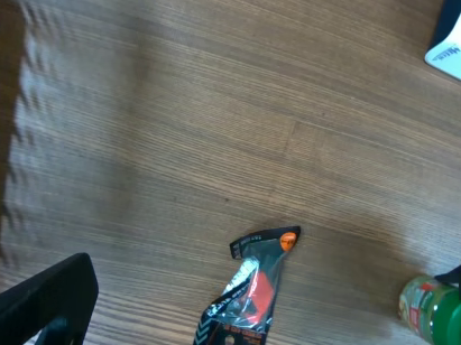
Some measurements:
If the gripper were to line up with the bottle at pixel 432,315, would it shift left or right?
right

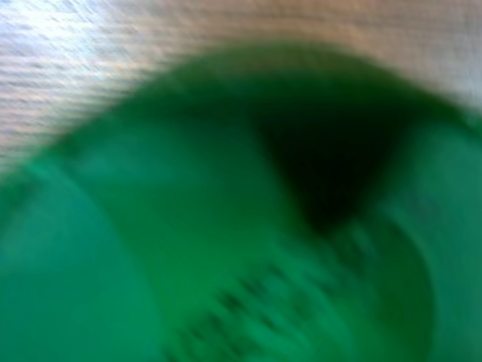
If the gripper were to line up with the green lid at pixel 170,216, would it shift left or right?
left

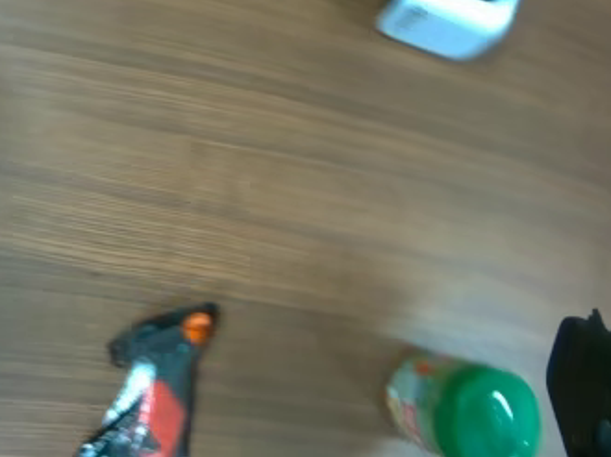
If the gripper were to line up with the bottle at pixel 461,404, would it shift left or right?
right

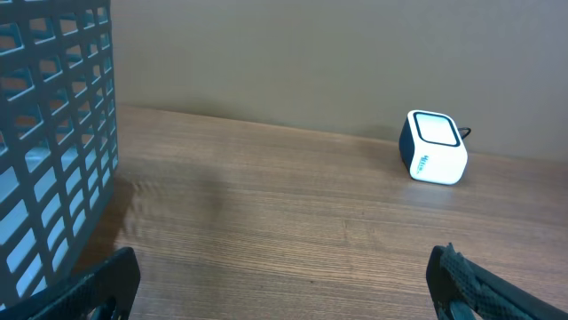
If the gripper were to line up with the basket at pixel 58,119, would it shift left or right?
left

